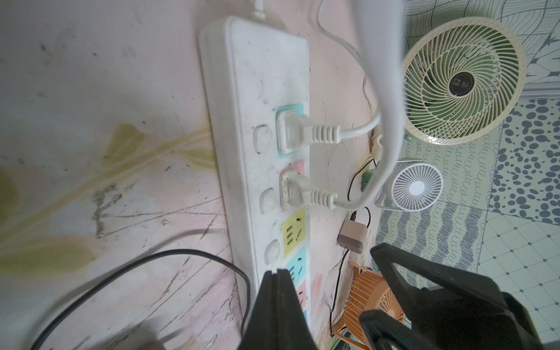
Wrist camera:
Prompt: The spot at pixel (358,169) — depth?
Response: Around 15.6 in.

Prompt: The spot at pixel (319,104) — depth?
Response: Around 9.2 in.

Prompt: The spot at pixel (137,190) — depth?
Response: Around 4.1 in.

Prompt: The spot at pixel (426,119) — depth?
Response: Around 17.3 in.

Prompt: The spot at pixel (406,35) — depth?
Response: Around 19.3 in.

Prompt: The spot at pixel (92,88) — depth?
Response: Around 3.3 in.

